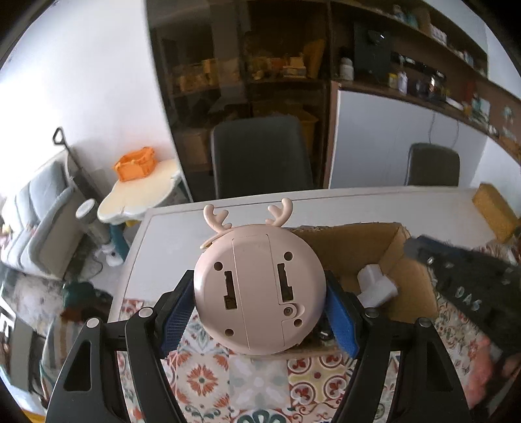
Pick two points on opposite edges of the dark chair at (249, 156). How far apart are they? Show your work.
Actual size ≈ 39.1 cm
Endpoints: (211, 160), (307, 151)
Apparent size = sqrt((307 - 211)^2 + (160 - 151)^2) = 96 px
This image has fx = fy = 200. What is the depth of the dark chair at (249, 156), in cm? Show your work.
Distance = focal length * actual size / apparent size = 200 * 39.1 / 96 = 81.5 cm
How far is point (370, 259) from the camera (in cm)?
29.7
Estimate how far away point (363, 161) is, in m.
0.945
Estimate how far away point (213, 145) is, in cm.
73.8
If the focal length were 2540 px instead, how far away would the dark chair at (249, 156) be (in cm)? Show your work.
Distance = focal length * actual size / apparent size = 2540 * 39.1 / 96 = 1034.5 cm
